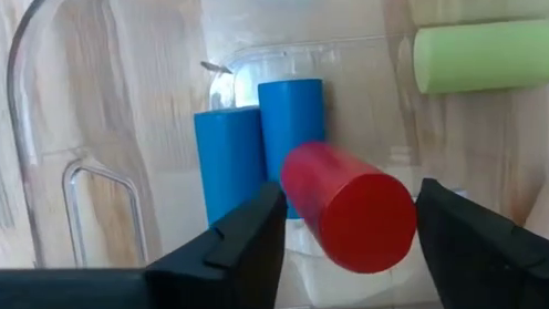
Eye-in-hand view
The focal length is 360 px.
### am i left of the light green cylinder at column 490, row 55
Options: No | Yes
Yes

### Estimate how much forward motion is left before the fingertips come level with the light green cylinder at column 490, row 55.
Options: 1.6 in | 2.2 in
2.2 in

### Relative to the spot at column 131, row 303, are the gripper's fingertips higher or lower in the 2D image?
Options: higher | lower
higher

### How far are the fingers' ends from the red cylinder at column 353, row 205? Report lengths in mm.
16 mm

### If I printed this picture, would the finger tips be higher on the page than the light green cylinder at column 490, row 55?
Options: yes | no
no

